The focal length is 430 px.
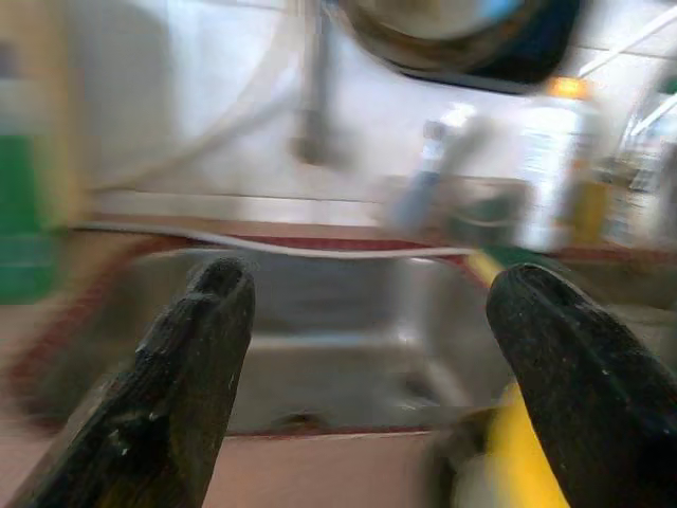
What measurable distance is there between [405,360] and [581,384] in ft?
1.751

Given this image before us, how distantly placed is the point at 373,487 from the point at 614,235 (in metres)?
0.635

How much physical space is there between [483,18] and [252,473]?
1.677ft

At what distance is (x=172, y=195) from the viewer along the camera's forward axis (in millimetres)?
587

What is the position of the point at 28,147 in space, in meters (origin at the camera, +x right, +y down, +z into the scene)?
(-0.238, -0.077, 0.321)

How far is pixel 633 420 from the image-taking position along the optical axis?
5.9 cm

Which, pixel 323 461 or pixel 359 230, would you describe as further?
pixel 359 230

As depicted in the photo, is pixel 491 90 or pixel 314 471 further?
pixel 491 90

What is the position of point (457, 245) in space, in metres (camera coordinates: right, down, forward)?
(0.150, -0.007, 0.559)

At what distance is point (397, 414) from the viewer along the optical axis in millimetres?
507

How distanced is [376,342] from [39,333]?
0.402m

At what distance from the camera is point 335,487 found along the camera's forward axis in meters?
0.216

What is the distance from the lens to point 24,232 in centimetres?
33.3

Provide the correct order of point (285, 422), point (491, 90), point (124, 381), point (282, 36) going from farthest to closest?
1. point (491, 90)
2. point (282, 36)
3. point (285, 422)
4. point (124, 381)

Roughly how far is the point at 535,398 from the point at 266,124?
545 millimetres

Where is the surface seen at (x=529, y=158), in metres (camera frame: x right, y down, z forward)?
(0.253, -0.125, 0.578)

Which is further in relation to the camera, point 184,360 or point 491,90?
point 491,90

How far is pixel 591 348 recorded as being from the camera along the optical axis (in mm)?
69

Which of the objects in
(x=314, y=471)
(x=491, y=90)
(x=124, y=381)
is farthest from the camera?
(x=491, y=90)

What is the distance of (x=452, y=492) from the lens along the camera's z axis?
193mm

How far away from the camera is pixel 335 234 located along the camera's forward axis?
60.6 centimetres

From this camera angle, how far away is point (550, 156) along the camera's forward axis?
0.559 metres

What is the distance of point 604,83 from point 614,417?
0.718m
